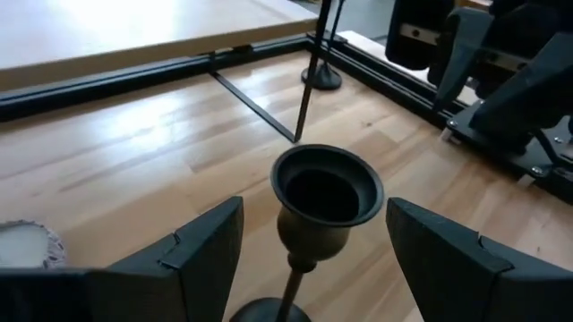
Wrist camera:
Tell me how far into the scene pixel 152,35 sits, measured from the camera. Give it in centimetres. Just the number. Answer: 19.0
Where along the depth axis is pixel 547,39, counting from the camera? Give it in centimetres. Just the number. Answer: 18.9
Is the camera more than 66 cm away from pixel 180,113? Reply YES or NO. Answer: NO
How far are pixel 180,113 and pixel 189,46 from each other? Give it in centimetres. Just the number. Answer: 19.1
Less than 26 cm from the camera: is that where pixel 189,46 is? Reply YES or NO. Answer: YES
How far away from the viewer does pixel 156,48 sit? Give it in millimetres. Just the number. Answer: 182
